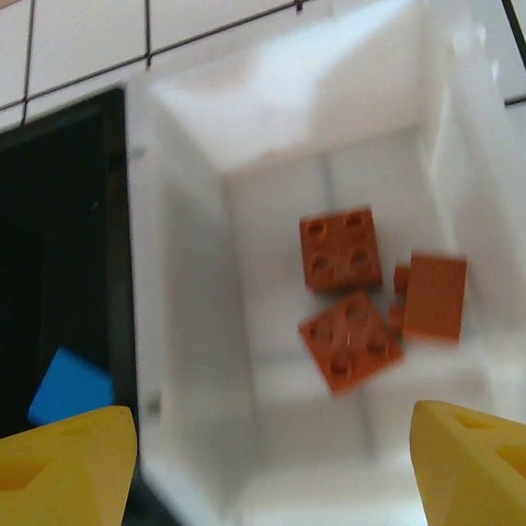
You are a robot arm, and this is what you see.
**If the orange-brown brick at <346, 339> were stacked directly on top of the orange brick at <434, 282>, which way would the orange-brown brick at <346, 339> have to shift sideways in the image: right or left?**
Right.

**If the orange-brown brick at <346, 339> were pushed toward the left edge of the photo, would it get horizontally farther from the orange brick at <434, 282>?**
Yes.

